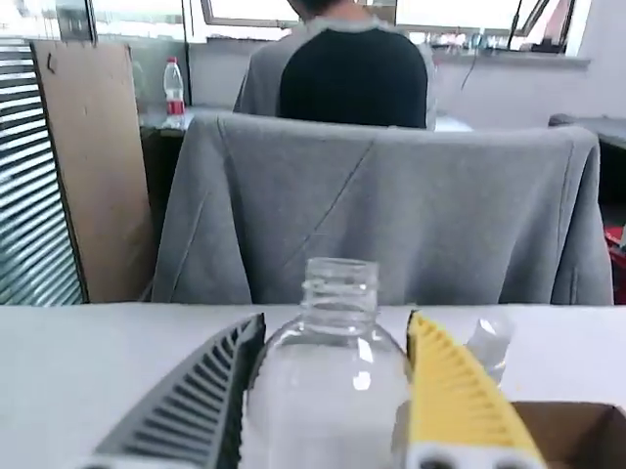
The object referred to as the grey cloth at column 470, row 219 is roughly 49.8 cm long.
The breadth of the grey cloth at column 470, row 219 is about 19.2 cm.
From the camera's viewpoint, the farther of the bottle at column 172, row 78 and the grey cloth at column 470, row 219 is the bottle.
